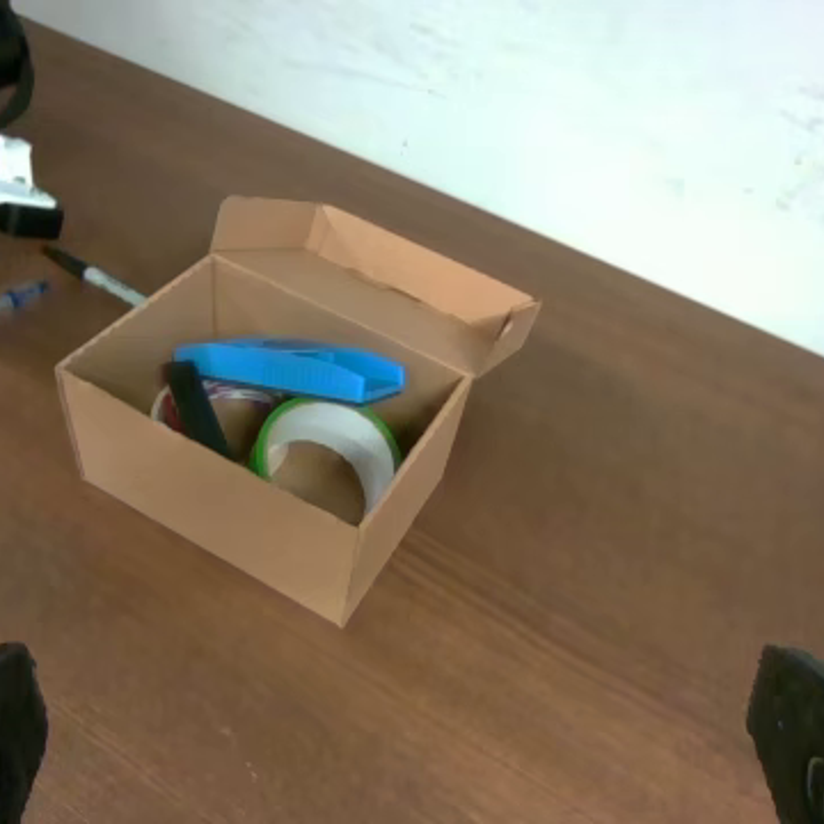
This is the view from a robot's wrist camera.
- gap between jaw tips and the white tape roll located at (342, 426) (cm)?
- 36.8cm.
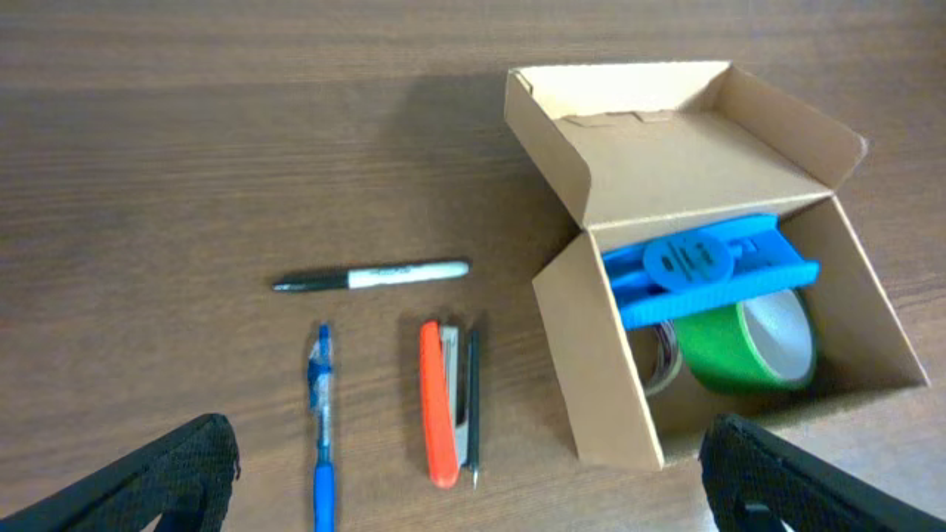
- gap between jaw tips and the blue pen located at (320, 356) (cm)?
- 24.4cm.
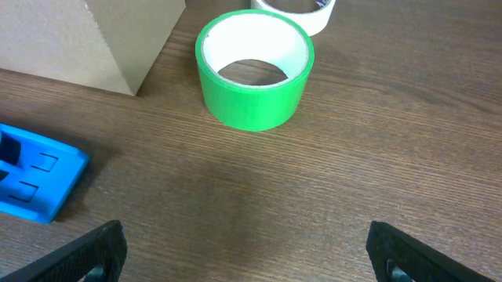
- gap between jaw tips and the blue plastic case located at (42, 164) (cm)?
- 17.2cm.
